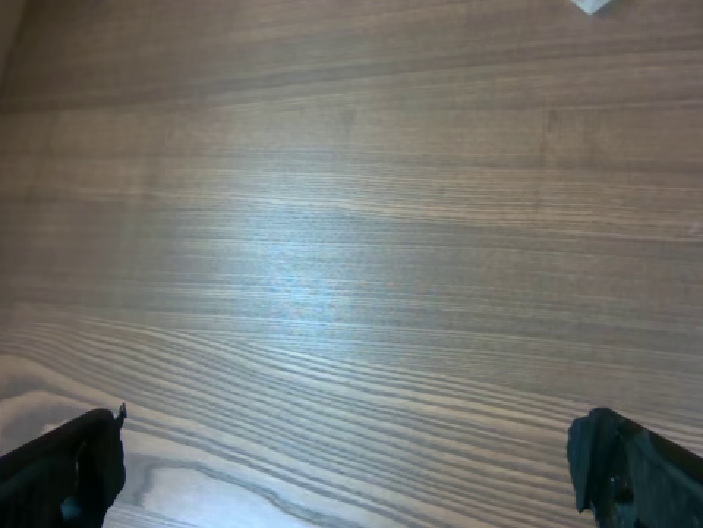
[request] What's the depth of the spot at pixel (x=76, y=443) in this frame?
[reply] ~81 mm
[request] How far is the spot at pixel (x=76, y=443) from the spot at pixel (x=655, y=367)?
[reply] ~351 mm
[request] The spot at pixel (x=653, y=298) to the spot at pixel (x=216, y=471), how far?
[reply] ~360 mm
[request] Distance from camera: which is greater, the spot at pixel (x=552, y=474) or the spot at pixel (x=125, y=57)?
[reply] The spot at pixel (x=125, y=57)
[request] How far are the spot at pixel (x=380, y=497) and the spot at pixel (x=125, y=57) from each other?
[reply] ~517 mm
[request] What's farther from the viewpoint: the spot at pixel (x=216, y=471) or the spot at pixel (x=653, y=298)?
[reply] The spot at pixel (x=216, y=471)
